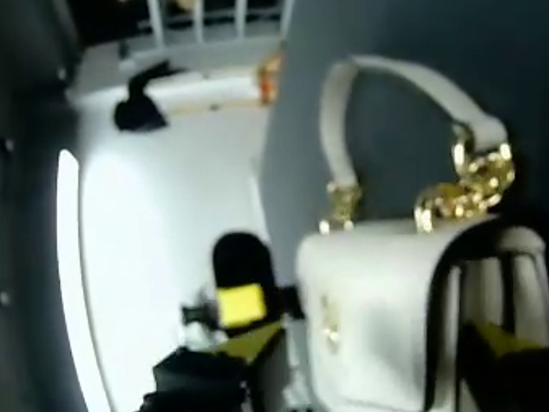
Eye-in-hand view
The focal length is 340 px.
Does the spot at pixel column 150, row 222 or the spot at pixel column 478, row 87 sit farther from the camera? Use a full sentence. Of the spot at pixel column 150, row 222 and the spot at pixel column 478, row 87, the more distant from the viewpoint is the spot at pixel column 150, row 222.
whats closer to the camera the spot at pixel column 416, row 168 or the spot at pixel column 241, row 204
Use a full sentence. Out of the spot at pixel column 416, row 168 and the spot at pixel column 241, row 204, closest to the camera is the spot at pixel column 416, row 168.
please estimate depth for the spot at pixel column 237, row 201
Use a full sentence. By my estimate, the spot at pixel column 237, row 201 is 3.00 meters from the camera.
